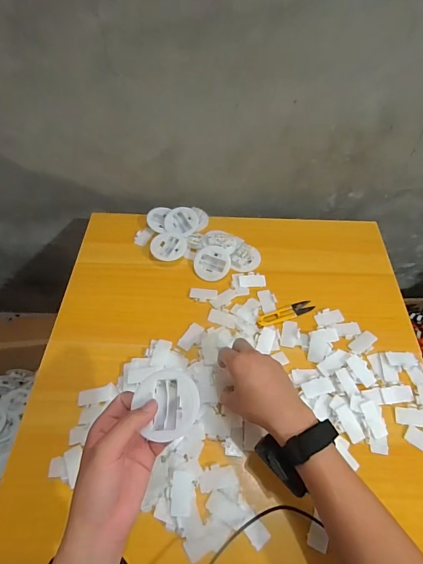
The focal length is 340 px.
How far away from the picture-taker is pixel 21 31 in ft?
1.672

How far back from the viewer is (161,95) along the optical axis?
1.873 ft

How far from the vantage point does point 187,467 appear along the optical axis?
1.449 ft

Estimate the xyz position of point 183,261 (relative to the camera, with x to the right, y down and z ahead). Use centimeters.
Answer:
(-5.4, -3.8, 64.5)

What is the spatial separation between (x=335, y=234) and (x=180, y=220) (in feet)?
1.048

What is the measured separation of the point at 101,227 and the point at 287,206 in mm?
402

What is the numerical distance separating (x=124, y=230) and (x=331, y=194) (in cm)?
44.3

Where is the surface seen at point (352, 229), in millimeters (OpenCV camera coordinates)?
(286, -106, 694)

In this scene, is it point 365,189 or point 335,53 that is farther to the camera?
point 365,189

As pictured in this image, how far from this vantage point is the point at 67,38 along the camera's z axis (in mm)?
509

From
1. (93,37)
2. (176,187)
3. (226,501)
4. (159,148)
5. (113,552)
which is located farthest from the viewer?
(176,187)

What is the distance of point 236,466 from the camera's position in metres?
0.447

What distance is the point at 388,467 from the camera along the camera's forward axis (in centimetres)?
45.1

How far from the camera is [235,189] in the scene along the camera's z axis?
725mm

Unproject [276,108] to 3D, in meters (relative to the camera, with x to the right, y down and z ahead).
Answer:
(0.112, -0.300, 0.589)

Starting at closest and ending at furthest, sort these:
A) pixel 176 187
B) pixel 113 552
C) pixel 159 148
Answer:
pixel 113 552 → pixel 159 148 → pixel 176 187

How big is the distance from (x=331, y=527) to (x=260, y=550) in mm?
109

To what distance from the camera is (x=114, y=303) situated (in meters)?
0.583

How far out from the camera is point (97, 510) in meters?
0.288

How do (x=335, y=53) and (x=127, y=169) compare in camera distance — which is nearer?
(x=335, y=53)

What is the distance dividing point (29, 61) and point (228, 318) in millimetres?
521

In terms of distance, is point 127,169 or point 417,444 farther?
point 127,169

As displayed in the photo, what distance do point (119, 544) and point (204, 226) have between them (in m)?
0.526
